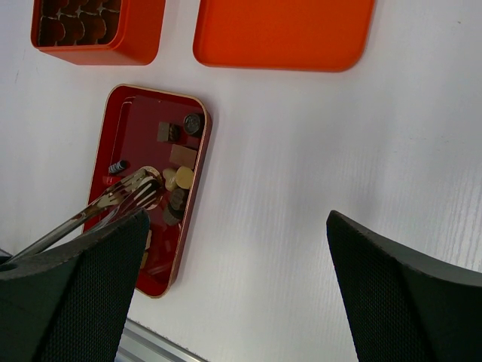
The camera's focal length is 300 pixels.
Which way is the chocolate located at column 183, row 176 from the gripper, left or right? left
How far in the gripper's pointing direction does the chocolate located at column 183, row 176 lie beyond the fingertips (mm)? around 131 millimeters
